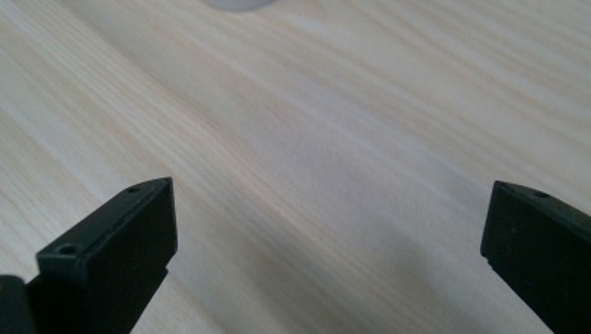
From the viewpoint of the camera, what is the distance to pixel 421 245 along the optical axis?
125mm

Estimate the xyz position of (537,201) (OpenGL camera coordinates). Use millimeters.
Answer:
(55, -8, -75)

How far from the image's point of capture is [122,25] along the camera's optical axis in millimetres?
163

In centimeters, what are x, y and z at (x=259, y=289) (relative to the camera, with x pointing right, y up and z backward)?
(-1.3, -4.5, -12.1)

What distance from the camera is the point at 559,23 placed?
0.16 meters

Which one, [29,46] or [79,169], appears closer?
[79,169]

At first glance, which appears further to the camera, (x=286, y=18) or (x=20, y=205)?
(x=286, y=18)

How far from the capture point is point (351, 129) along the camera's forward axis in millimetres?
141

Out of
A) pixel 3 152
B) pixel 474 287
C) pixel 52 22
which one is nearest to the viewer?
pixel 474 287

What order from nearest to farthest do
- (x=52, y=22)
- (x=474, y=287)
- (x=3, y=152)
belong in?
1. (x=474, y=287)
2. (x=3, y=152)
3. (x=52, y=22)

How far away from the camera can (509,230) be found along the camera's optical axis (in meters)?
0.08

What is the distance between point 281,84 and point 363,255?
0.08 meters

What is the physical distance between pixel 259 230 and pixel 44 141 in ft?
0.34

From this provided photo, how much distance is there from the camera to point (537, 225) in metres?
0.07

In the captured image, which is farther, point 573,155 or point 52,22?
point 52,22

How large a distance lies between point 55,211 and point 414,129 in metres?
0.15

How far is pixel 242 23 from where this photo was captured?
0.16m

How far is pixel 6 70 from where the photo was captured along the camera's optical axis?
155 mm

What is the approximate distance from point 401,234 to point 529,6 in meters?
0.14

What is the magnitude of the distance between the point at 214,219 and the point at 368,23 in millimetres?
117

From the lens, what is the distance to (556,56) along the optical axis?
15.2cm

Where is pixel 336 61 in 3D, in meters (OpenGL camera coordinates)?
(0.019, 0.049, -0.153)

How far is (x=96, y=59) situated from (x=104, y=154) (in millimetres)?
50
